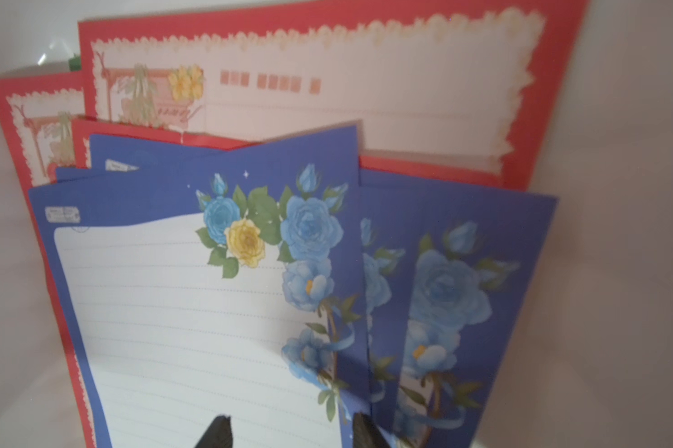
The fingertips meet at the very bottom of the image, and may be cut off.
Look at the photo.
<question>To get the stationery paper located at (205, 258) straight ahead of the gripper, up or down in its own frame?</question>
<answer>up</answer>
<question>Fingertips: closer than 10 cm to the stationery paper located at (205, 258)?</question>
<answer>yes</answer>
